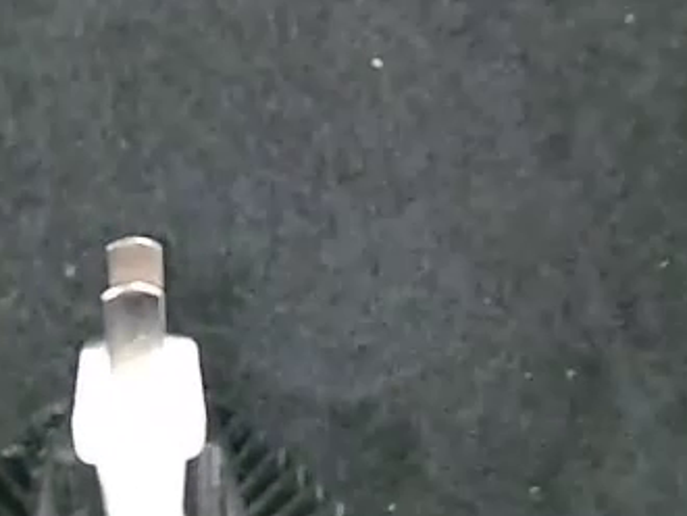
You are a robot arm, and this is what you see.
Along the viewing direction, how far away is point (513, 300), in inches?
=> About 4.7 in.
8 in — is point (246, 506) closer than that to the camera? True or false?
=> True.
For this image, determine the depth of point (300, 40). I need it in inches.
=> About 4.0 in.
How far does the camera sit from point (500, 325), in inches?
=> About 4.7 in.
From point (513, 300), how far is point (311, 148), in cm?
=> About 3.2 cm.
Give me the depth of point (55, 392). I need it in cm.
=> About 11.1 cm.
